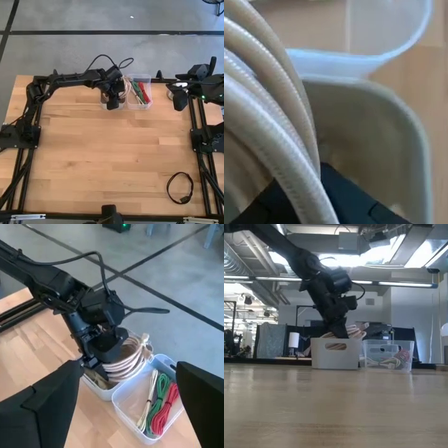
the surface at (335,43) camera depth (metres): 0.19
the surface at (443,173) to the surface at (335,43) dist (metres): 0.10
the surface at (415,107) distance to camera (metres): 0.20
